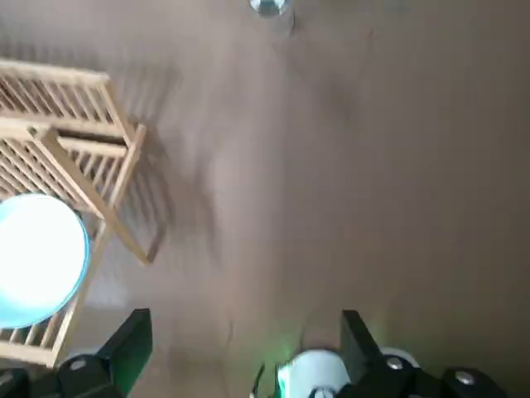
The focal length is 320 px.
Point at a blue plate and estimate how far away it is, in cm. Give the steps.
Position in the image: (45, 244)
Opposite edges: (45, 196), (45, 318)
Span in the image = 318 - 196 = 122 px
Actual span: about 17.5 cm
Distance from the camera = focal length * actual span / span in the image = 320 * 17.5 / 122 = 45.9 cm
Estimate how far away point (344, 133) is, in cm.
57.1
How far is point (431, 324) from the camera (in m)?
0.669
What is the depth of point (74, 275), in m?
0.462
